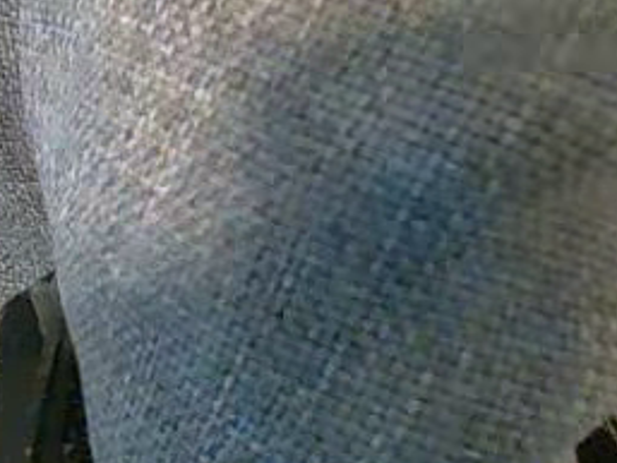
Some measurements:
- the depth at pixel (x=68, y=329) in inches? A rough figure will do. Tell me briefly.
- Maybe 3 inches.
